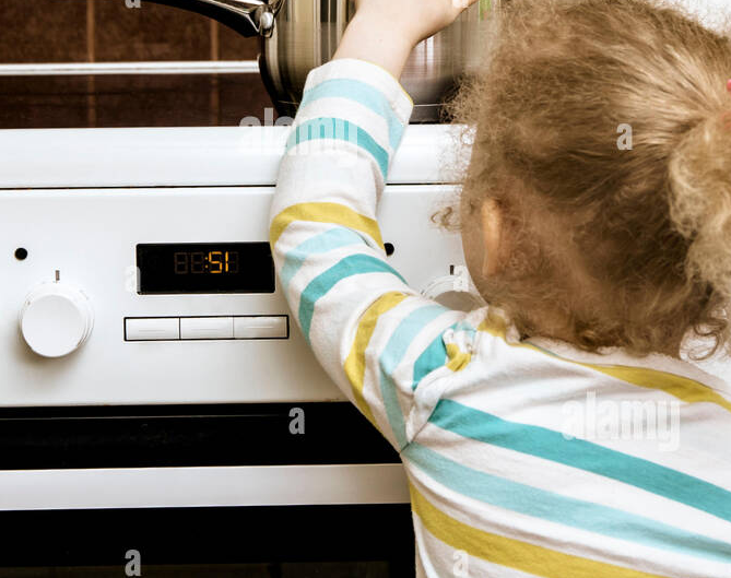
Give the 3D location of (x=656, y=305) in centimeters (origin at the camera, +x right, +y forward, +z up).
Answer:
(16, 81, -1)

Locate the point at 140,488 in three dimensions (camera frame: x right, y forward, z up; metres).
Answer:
(-0.15, 0.99, -0.14)

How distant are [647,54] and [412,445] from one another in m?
0.26

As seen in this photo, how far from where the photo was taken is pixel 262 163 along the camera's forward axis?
970mm

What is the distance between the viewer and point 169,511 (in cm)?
101

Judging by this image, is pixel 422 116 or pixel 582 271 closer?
pixel 582 271

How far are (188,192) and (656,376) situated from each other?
343 mm

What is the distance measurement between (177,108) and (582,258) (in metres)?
0.49

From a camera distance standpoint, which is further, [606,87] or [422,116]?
[422,116]

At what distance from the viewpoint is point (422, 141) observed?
98 cm

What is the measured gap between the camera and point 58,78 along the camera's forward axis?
1498 millimetres

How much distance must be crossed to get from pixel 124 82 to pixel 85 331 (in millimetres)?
528

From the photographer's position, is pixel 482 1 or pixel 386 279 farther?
pixel 482 1

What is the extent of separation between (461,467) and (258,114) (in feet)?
1.43

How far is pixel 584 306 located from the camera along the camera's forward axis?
82 centimetres

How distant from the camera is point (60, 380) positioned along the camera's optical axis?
100 centimetres

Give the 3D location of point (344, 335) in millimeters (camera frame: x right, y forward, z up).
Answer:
(-13, 873, -28)

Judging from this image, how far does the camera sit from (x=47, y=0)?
1640 millimetres

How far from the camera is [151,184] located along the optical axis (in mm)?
977

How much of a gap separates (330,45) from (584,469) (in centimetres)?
40

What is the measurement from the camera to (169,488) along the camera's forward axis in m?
0.99
